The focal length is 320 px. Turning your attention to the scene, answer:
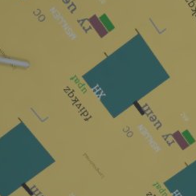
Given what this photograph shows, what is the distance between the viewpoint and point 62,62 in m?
0.34

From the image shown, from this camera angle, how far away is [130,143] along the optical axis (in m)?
0.36

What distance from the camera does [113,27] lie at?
335 millimetres

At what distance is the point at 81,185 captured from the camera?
36.8cm

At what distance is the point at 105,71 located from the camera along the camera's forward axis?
34.4cm

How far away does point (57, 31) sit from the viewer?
1.089ft

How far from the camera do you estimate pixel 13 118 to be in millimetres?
346

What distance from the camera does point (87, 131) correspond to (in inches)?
14.01

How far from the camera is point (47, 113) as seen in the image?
1.143 feet
